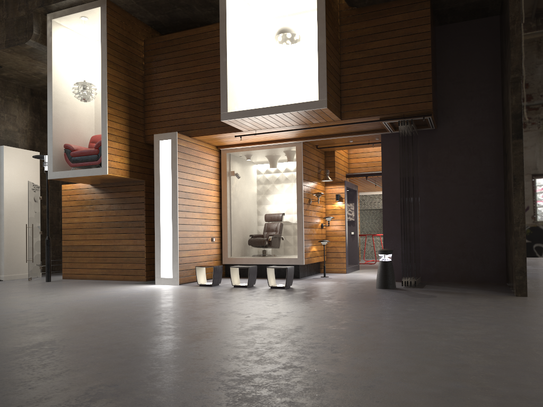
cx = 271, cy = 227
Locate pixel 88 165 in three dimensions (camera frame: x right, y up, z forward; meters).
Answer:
(-3.77, 1.27, 9.70)

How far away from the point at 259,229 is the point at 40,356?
348 inches

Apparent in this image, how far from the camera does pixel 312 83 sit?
9.68m

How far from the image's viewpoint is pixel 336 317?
17.8 ft

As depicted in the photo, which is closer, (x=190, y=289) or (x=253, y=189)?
(x=190, y=289)

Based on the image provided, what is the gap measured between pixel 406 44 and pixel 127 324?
654 centimetres

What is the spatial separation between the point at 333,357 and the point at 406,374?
626 mm

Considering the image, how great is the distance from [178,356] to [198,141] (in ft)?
23.5

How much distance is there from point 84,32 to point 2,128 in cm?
353

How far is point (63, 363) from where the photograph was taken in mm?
3554

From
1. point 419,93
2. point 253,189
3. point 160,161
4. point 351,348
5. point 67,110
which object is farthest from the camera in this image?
point 253,189

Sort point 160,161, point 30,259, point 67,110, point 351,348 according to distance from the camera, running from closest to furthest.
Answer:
point 351,348
point 160,161
point 67,110
point 30,259

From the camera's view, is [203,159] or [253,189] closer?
[203,159]

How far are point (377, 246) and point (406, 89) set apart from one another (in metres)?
11.5

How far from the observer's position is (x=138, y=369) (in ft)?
11.0

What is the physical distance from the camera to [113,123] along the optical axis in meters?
9.47

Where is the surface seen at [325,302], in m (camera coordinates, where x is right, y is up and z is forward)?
(0.77, -1.07, 6.65)

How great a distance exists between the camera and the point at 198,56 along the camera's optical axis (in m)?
9.85

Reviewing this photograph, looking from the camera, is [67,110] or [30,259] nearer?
[67,110]

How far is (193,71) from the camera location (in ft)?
32.4

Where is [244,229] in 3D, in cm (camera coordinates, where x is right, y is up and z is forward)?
(-68, -7, 1175)

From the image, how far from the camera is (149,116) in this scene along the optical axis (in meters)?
10.3

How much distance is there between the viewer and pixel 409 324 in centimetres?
493
